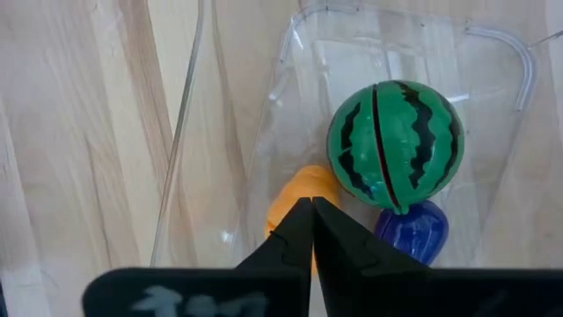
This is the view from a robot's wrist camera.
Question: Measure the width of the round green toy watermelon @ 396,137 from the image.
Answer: Somewhere near 5.6 cm.

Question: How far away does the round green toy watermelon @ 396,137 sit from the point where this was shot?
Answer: The round green toy watermelon @ 396,137 sits about 11.2 cm away.

